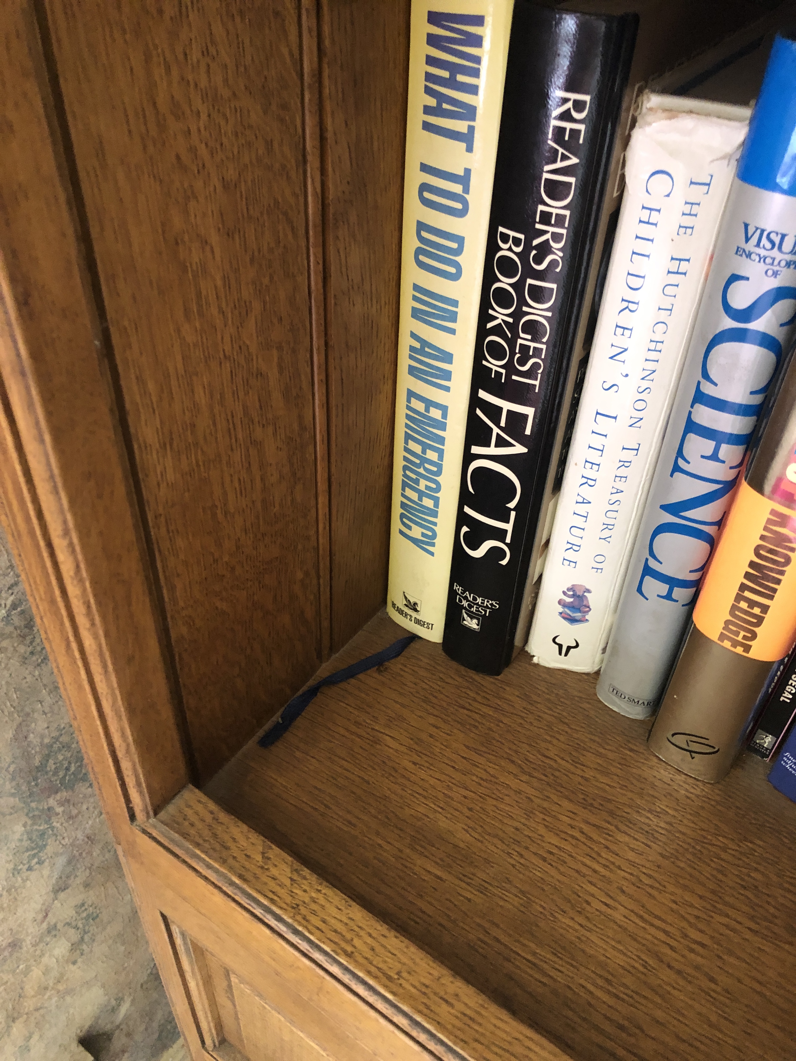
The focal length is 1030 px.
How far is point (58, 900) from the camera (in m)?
0.585
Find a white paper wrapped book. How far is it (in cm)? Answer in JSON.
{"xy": [634, 366], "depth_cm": 43.6}
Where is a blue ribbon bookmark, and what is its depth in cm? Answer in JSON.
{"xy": [331, 680], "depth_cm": 53.0}
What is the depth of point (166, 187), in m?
0.348
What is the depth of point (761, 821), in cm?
48.4
